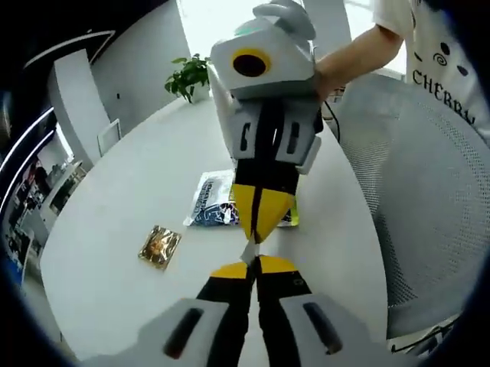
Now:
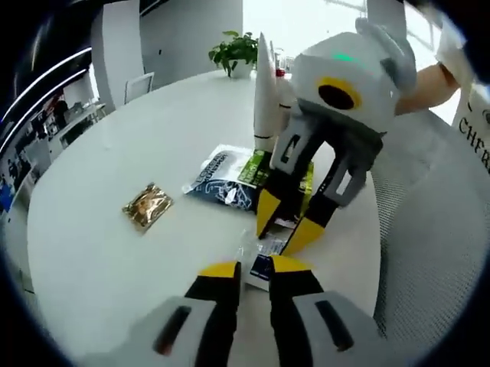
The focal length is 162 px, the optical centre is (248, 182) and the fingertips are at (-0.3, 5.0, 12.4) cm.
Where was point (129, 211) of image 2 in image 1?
[145, 255]
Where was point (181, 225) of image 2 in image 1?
[195, 253]
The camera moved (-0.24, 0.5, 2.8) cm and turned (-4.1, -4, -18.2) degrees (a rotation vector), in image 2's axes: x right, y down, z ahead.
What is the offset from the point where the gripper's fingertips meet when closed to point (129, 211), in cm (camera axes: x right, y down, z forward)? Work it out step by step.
In image 1: (145, 255)
Lens distortion: too large to triangulate
Depth ≈ 17.5 cm
Right of the camera ≈ -16.3 cm
Down from the camera ≈ 3.9 cm
Offset = (right, down, depth) - fingertips = (-16.3, 3.9, 17.5) - (-0.3, 5.0, 12.4) = (-16.0, -1.1, 5.1) cm
If I closed now, would that point be between the fingertips? no
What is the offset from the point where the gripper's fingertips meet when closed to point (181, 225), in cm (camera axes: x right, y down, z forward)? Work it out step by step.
In image 1: (195, 253)
Lens distortion: too large to triangulate
Depth ≈ 16.5 cm
Right of the camera ≈ -7.5 cm
Down from the camera ≈ 4.7 cm
Offset = (right, down, depth) - fingertips = (-7.5, 4.7, 16.5) - (-0.3, 5.0, 12.4) = (-7.2, -0.3, 4.1) cm
If I closed now, would that point be between the fingertips? no
